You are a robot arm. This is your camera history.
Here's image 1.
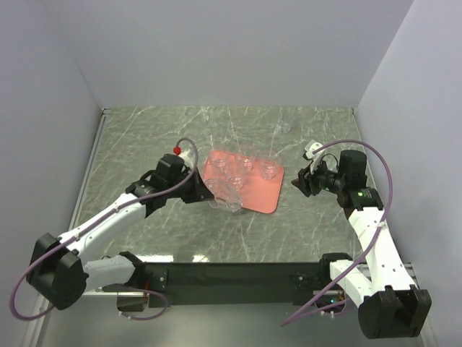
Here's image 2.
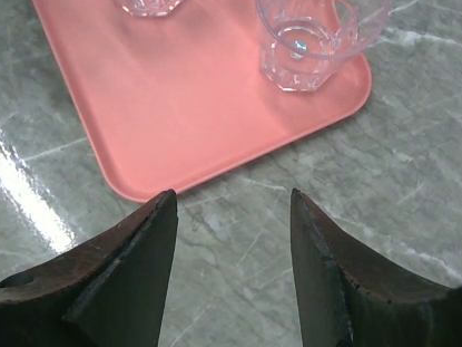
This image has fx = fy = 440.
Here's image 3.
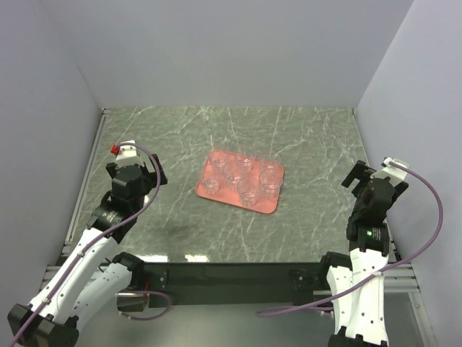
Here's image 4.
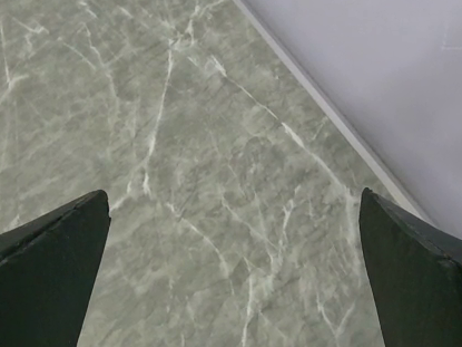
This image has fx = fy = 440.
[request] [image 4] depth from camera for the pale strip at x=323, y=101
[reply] About 16.7 inches.
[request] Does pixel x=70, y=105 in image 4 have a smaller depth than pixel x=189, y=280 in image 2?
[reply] No.
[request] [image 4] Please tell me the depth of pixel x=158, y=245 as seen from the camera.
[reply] About 15.0 inches.
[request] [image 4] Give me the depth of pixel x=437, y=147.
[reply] About 13.5 inches.
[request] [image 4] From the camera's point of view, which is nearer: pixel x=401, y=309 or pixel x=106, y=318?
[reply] Pixel x=401, y=309.
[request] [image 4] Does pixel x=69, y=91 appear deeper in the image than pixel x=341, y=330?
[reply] Yes.
